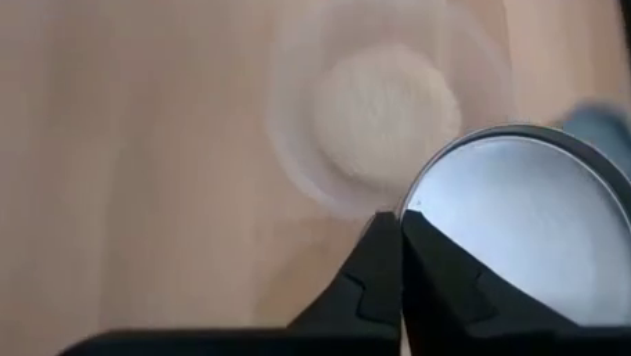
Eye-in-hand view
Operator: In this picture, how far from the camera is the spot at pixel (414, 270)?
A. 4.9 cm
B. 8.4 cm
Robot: B.
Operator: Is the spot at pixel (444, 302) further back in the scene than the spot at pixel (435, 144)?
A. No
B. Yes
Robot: A.
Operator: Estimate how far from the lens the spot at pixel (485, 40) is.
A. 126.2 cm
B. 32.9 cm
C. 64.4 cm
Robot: B.
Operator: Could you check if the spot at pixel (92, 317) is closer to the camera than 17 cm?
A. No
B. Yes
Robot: A.
